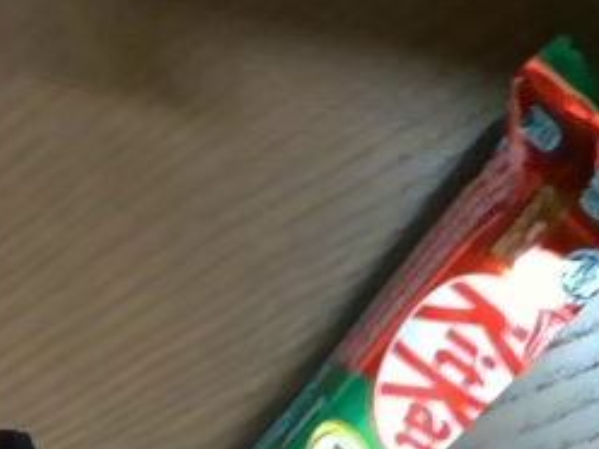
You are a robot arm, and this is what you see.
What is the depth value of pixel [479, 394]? 127 mm
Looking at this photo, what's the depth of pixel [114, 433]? 187 mm
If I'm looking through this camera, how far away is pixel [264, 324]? 163 mm
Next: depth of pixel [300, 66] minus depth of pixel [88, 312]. -36 mm
